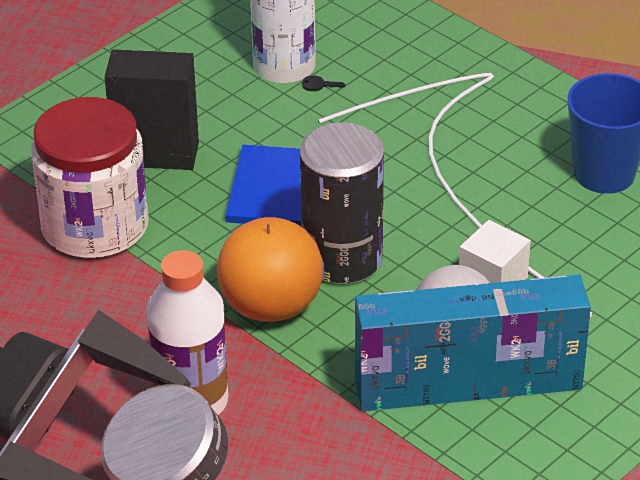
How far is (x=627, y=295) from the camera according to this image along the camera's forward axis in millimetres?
1747

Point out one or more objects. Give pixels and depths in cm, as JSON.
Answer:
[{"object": "box", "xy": [158, 103], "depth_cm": 182.2}]

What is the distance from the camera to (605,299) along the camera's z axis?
174.4 cm

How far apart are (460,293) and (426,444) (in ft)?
0.38

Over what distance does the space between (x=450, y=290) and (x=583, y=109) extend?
292 mm

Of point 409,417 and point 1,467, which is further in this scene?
point 409,417

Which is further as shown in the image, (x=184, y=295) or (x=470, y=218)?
(x=470, y=218)

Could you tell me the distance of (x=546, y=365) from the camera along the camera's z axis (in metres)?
1.65

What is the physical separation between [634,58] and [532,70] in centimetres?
112.0

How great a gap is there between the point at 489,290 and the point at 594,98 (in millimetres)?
290

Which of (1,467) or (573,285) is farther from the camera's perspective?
(573,285)

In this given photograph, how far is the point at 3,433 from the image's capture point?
1.55m

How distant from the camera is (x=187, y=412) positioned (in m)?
1.49

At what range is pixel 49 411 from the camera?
5.125ft

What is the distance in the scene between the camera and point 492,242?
5.695 feet

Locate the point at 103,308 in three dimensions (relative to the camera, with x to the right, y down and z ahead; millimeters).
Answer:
(-174, 55, 1744)

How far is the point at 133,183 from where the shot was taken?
69.03 inches

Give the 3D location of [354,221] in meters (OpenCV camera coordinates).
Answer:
(0.027, -0.015, 1.712)
